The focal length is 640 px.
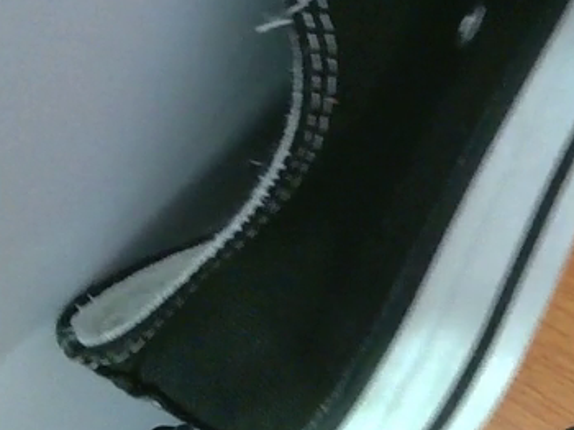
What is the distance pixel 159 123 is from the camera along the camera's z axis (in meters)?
0.118

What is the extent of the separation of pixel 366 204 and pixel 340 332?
0.022 meters

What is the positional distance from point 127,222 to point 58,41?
41mm

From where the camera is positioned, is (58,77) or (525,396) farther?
(525,396)

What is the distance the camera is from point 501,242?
102 millimetres

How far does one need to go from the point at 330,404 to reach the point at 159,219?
0.168 ft

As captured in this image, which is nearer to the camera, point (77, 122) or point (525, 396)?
point (77, 122)

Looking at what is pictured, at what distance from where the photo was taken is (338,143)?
105mm

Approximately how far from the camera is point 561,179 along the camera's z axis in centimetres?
10.3

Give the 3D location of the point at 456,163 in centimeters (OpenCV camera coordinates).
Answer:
(2.7, -0.8, 10.1)

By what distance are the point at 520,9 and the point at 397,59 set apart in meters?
0.021

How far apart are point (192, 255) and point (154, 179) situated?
0.83 inches

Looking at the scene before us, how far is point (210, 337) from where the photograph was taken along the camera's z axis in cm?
11.3

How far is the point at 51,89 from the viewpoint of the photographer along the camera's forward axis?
98 millimetres

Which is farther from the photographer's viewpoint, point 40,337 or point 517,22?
point 40,337

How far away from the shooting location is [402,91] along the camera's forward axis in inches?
4.03

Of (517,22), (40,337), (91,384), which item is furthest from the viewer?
(91,384)

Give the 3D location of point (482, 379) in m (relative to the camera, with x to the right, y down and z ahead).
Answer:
(0.034, 0.028, 0.106)

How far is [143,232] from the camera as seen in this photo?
0.432 feet

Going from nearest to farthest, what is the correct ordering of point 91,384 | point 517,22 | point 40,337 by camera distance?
point 517,22, point 40,337, point 91,384

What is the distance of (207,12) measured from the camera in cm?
11.1

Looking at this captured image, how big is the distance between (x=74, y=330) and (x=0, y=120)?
0.129ft

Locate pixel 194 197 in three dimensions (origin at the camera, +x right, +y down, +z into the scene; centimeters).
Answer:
(-1.9, -0.3, 13.8)
